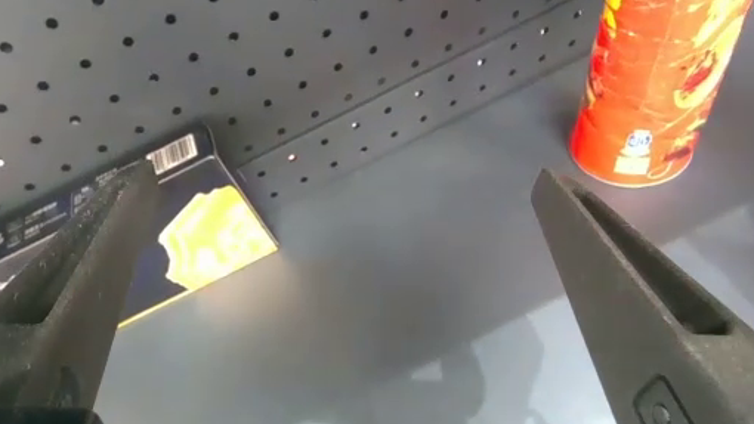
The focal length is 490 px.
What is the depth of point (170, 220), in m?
0.289
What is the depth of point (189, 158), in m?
0.271
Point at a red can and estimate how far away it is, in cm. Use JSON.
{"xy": [652, 71], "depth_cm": 23.1}
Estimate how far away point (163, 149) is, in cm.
28.3
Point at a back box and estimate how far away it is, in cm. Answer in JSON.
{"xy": [166, 226], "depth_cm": 29.1}
